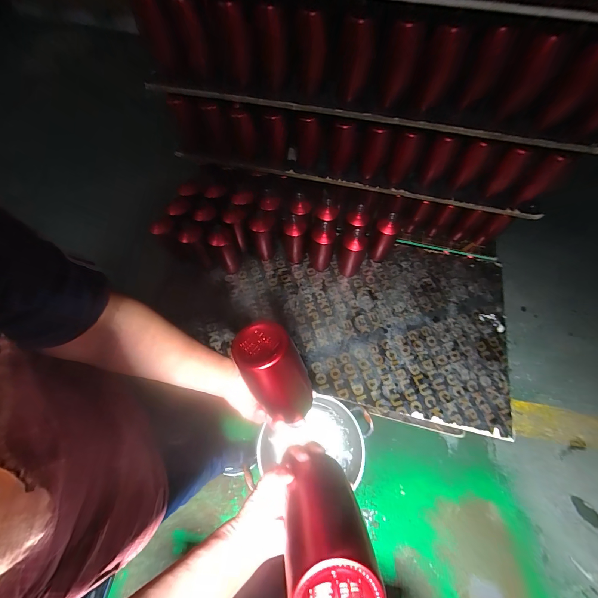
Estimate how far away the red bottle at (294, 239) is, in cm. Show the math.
Edges: (294, 214), (294, 264)
True size ≈ 17.3 cm
Size in pixels = 264 − 214 = 50 px
Focal length ≈ 290 px
Depth = focal length × true size / size in pixels = 290 × 17.3 / 50 = 100.3 cm
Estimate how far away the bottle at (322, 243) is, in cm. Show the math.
Edges: (325, 221), (317, 270)
True size ≈ 17.1 cm
Size in pixels = √((325 − 317)² + (270 − 221)²) = 50 px
Depth = focal length × true size / size in pixels = 290 × 17.1 / 50 = 99.2 cm
